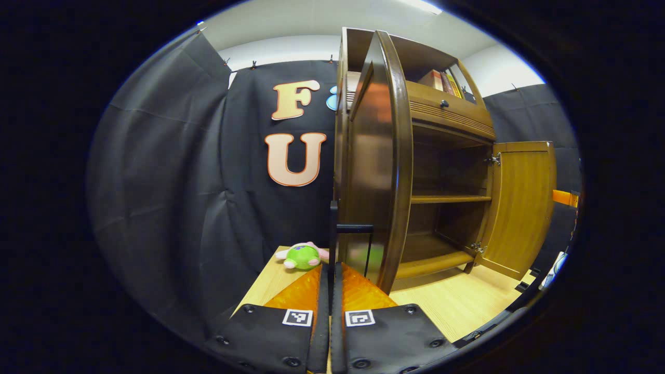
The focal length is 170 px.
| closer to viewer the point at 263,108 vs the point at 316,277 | The point at 316,277 |
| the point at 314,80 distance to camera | 81.5 cm |
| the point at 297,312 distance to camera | 6.6 cm |
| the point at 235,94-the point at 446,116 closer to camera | The point at 446,116 |
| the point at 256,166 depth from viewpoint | 82.9 cm |
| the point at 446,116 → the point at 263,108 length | 89.1 cm |
